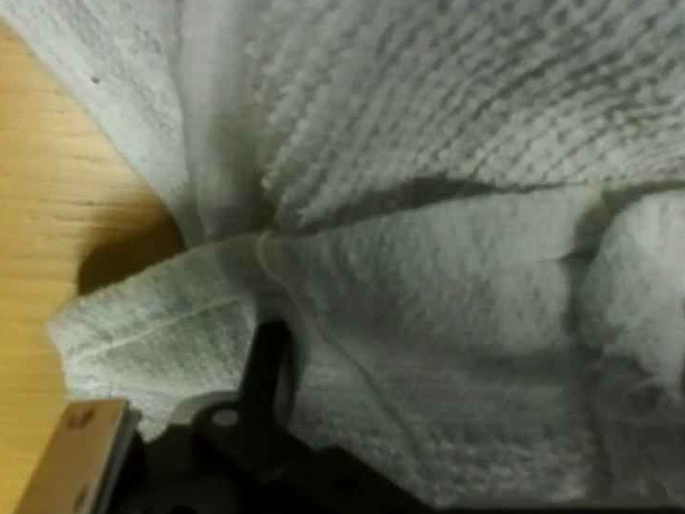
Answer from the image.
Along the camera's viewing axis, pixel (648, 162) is 14 centimeters out.
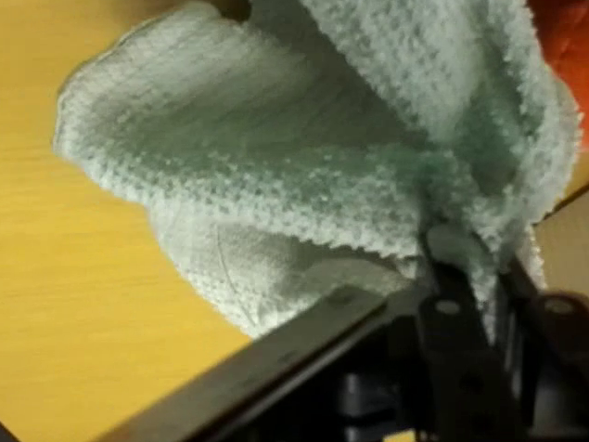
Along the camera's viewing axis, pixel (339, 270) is 18 centimeters out.
